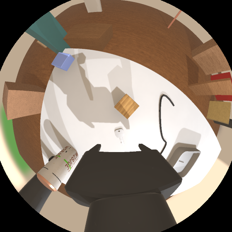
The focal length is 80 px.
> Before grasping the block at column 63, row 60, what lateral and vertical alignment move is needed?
0.138 m left, 0.193 m up
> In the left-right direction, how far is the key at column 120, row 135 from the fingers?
0.003 m right
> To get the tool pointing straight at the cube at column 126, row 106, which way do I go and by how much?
0.011 m right, 0.074 m up
